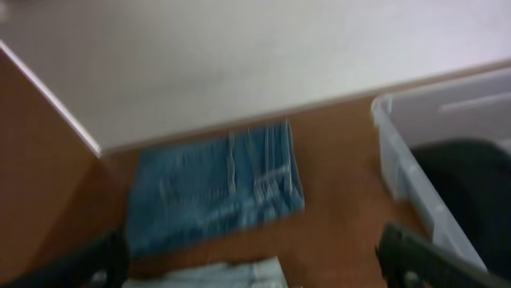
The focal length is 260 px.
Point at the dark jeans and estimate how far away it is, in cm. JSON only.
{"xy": [215, 188], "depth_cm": 44.1}
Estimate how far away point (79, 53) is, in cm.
55.6
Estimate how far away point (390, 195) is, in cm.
40.4
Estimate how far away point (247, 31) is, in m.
0.53
